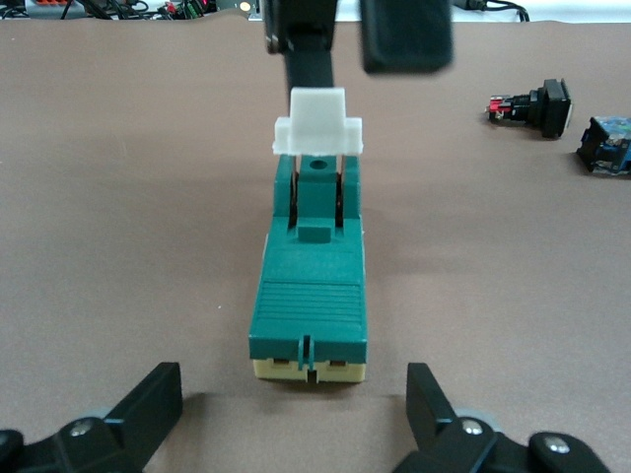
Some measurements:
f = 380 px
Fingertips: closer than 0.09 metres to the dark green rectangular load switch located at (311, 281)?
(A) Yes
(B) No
A
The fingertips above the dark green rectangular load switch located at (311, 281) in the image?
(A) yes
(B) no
B
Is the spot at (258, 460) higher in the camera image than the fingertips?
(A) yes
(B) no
B
